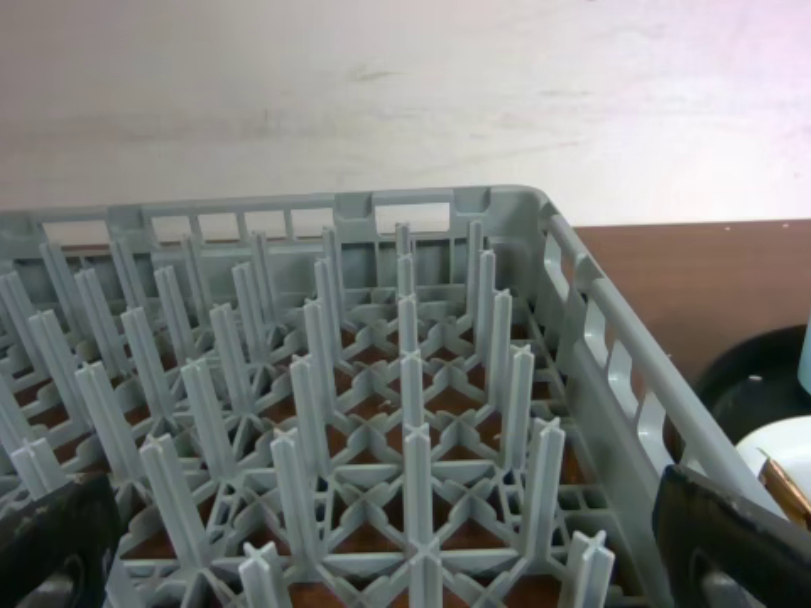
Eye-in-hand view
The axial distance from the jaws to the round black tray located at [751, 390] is 22.4 centimetres.
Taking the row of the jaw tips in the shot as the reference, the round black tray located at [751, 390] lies above it.
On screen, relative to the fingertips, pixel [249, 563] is lower.
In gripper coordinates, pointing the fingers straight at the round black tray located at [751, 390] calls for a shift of 23.6 centimetres right and 13.5 centimetres down.
